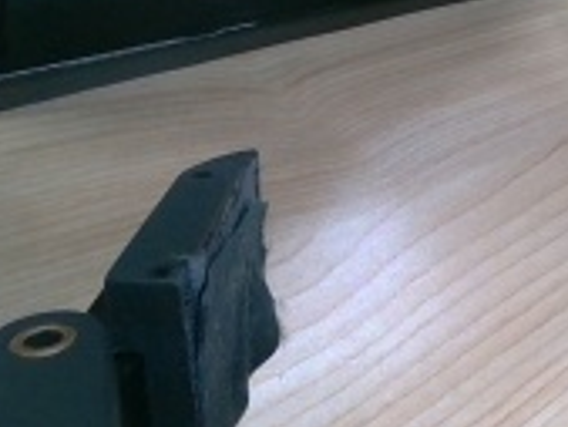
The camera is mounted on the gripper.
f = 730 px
farther of pixel [438, 65] and pixel [525, 294]: Pixel [438, 65]
pixel [472, 263] depth value: 223mm
pixel [489, 398] camera range: 202mm
pixel [149, 381] z distance from camera: 76mm
pixel [515, 270] depth: 228mm
direct distance pixel [525, 294]–pixel [438, 65]: 91mm
depth at pixel [132, 163]: 199mm
distance between pixel [472, 263] and pixel [515, 270]: 17mm
